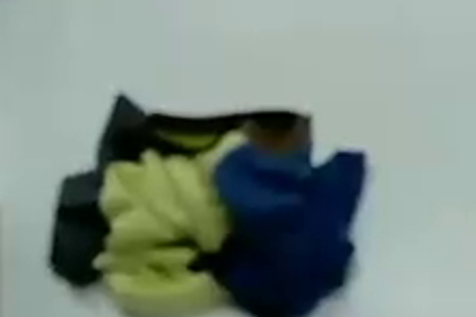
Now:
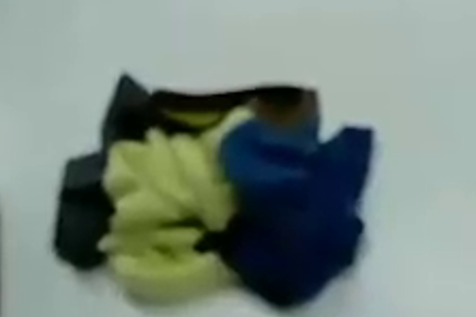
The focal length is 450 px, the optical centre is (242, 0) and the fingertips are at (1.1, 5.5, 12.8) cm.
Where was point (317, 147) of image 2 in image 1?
[311, 171]
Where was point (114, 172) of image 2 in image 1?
[110, 192]
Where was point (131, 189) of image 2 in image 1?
[127, 209]
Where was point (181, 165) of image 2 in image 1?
[176, 187]
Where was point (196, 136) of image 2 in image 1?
[191, 157]
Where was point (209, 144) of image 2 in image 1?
[203, 167]
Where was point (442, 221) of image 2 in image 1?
[434, 243]
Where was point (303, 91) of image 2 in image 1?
[297, 117]
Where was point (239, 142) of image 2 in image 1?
[233, 166]
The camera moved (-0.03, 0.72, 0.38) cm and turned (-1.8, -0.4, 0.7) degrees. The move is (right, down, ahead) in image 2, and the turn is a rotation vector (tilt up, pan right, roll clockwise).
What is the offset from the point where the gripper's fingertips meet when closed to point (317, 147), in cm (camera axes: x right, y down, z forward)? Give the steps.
In image 1: (311, 171)
Lens distortion: too large to triangulate
Estimated depth ≈ 24.0 cm
Right of the camera ≈ 4.2 cm
Down from the camera ≈ 8.2 cm
Offset = (right, down, depth) - fingertips = (4.2, 8.2, 24.0) - (1.1, 5.5, 12.8) = (3.1, 2.7, 11.2) cm
Is that point where the fingertips would close? no
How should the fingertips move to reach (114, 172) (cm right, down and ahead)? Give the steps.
In image 1: (110, 192)
Lens distortion: too large to triangulate
Estimated depth ≈ 27.5 cm
Right of the camera ≈ -8.5 cm
Down from the camera ≈ 11.4 cm
Offset = (right, down, depth) - fingertips = (-8.5, 11.4, 27.5) - (1.1, 5.5, 12.8) = (-9.6, 5.9, 14.7) cm
Is that point where the fingertips would close? no
